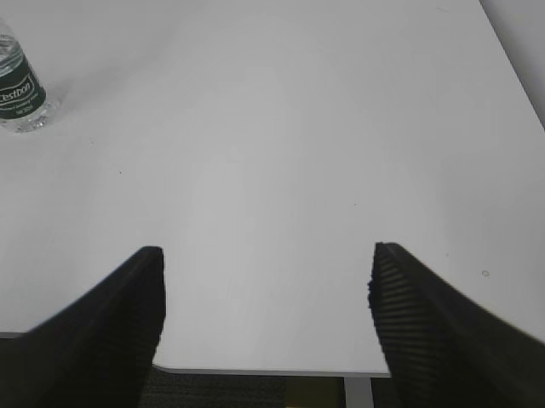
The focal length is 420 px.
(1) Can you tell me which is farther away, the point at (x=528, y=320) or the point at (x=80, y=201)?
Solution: The point at (x=80, y=201).
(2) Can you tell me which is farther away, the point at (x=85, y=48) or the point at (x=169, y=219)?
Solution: The point at (x=85, y=48).
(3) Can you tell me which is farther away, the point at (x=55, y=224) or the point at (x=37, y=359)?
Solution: The point at (x=55, y=224).
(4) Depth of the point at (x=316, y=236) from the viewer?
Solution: Roughly 398 mm.
